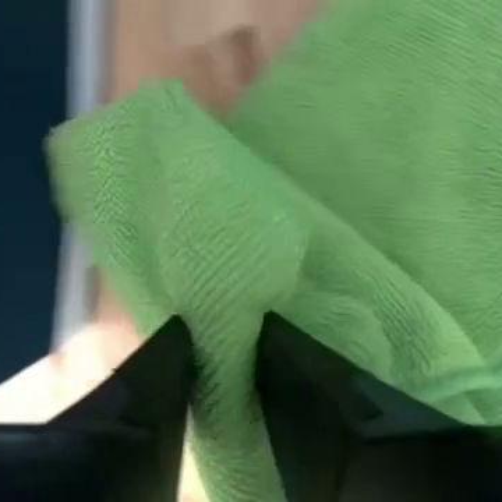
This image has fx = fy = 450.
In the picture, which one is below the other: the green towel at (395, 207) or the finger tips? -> the finger tips
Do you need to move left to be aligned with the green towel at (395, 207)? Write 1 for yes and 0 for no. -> 0
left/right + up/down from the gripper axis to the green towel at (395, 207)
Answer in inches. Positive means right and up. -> (2.3, 0.8)
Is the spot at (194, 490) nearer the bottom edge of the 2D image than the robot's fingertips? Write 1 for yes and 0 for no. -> 1
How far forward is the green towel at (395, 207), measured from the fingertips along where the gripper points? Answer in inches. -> 1.8
